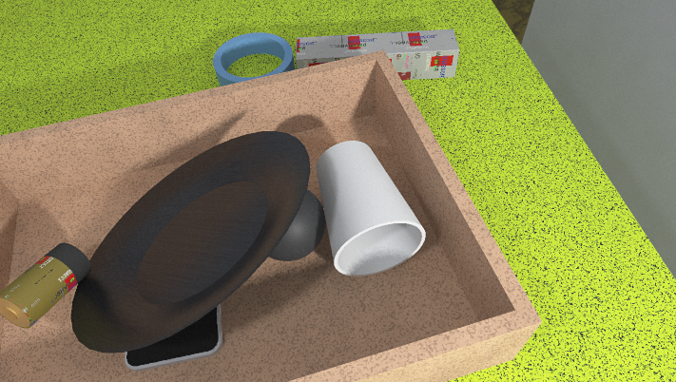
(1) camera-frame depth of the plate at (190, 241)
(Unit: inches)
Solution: about 15.3 inches
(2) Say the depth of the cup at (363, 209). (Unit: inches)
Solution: about 14.2 inches
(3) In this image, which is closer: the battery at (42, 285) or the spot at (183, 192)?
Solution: the battery at (42, 285)
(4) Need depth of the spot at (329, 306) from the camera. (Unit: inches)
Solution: about 15.6 inches
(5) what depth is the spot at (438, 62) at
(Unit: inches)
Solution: about 21.7 inches
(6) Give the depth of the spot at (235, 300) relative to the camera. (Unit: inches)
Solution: about 15.9 inches
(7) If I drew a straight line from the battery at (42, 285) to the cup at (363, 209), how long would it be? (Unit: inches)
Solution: about 9.6 inches
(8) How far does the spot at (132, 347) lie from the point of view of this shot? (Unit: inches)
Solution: about 11.7 inches
